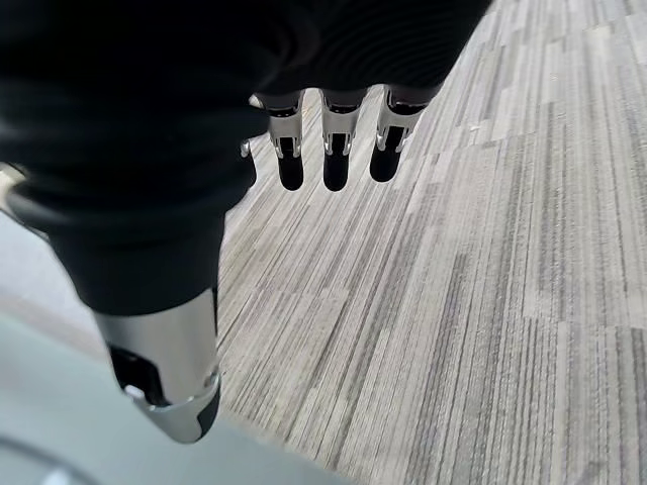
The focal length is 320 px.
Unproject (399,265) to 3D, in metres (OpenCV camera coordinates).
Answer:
(0.185, 0.015, 0.641)

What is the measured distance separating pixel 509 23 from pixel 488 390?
1185 mm

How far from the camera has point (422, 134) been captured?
2.976ft

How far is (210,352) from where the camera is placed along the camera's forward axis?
0.071 meters

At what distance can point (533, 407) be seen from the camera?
0.381 metres

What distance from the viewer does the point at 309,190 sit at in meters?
1.045

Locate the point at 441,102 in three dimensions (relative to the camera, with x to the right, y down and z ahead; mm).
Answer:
(402, -469, 965)

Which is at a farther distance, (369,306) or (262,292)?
(262,292)

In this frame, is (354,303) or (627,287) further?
(354,303)

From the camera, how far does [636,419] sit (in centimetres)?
32.2

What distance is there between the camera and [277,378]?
61.7 cm

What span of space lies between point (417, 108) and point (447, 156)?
753 mm

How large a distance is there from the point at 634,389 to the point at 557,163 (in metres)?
0.421

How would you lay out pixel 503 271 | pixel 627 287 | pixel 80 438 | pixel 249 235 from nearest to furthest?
pixel 80 438
pixel 627 287
pixel 503 271
pixel 249 235

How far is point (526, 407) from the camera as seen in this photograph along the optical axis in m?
0.385

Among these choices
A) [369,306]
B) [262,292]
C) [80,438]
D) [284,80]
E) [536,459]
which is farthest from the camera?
[262,292]

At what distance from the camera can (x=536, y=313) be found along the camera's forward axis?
1.467ft

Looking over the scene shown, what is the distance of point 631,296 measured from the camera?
0.395m

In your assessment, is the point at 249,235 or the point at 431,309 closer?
the point at 431,309

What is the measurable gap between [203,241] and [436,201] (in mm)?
728

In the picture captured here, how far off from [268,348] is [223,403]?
13.7cm

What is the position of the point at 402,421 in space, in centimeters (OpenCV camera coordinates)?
(13.3, 23.0, 44.7)

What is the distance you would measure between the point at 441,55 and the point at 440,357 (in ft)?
1.598
